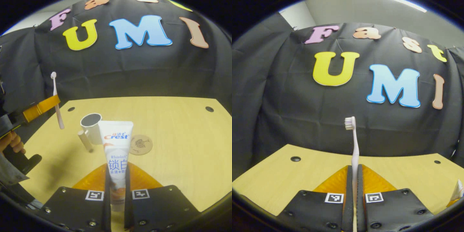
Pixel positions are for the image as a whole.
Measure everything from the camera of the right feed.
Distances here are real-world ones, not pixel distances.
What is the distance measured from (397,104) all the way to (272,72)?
1.21 metres

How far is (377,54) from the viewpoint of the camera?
2.197 feet

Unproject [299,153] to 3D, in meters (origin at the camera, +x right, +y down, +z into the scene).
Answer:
(-0.301, 0.260, 0.545)

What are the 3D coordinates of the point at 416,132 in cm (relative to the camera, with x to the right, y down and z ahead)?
(51.9, 13.8, 64.5)

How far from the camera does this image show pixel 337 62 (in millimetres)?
702

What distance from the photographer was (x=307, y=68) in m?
0.72

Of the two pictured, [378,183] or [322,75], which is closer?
[378,183]

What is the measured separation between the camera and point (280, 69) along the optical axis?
2.449 feet

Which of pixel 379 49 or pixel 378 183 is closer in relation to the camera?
pixel 378 183

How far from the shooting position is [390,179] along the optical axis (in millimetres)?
358

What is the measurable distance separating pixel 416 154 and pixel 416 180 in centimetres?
40.3

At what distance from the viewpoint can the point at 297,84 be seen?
73.1 centimetres

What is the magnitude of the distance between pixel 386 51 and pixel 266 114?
1.26 m

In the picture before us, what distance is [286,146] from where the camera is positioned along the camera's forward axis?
61.3 cm

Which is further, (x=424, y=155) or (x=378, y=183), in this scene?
(x=424, y=155)

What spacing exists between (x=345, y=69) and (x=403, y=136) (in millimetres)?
699

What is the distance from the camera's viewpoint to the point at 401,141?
2.173ft

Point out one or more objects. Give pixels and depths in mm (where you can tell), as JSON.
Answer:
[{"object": "desktop", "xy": [280, 174], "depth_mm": 318}, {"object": "toothbrush", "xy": [355, 154]}]
